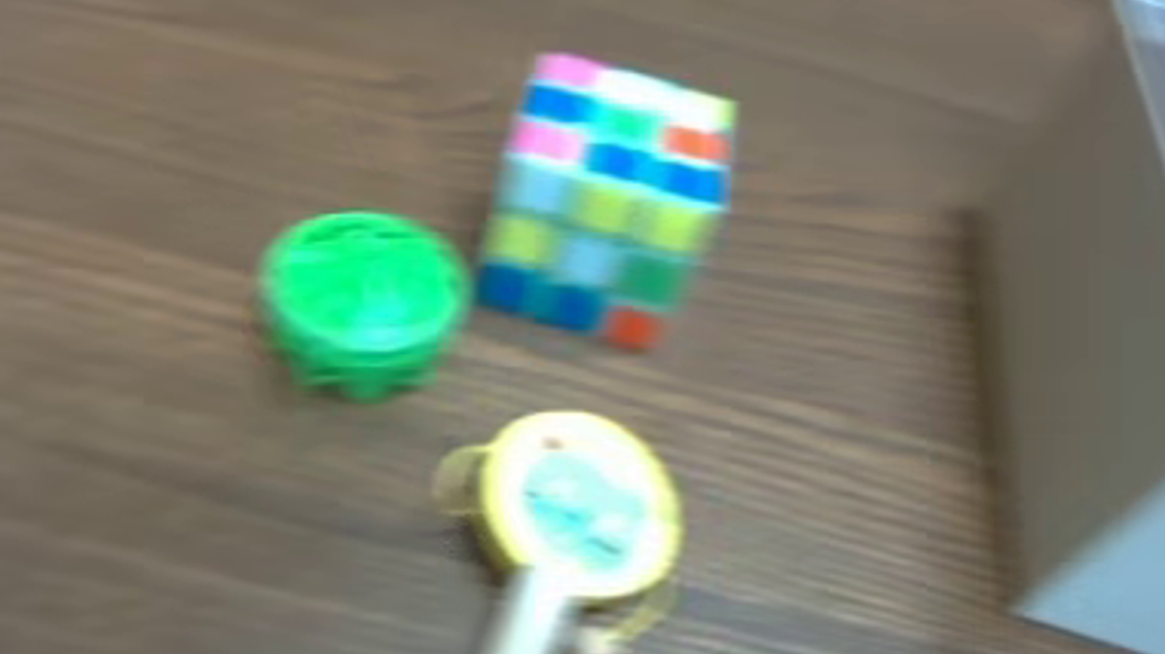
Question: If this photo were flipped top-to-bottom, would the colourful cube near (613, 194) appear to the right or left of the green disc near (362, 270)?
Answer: right

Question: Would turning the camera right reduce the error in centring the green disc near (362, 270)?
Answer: no

